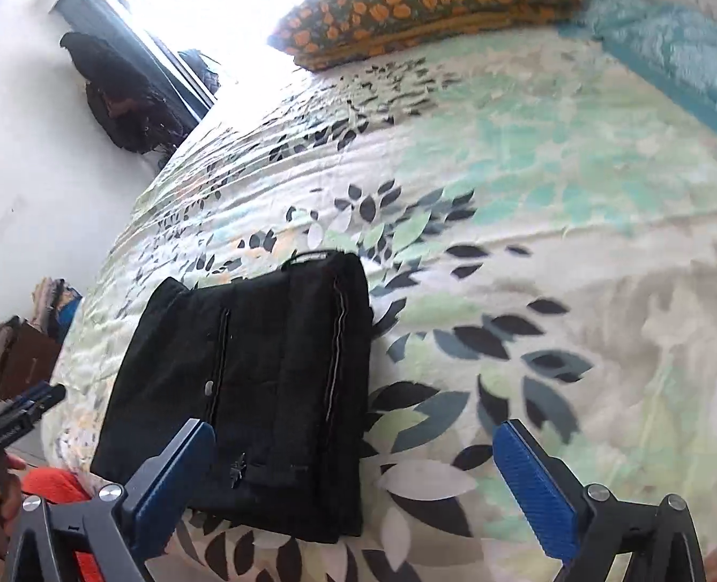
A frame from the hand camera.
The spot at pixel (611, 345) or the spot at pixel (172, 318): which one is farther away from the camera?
spot at pixel (172, 318)

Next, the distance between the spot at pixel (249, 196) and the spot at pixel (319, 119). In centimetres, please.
25.0

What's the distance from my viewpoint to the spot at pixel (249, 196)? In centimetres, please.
50.4

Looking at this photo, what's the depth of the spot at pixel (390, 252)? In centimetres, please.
31.1

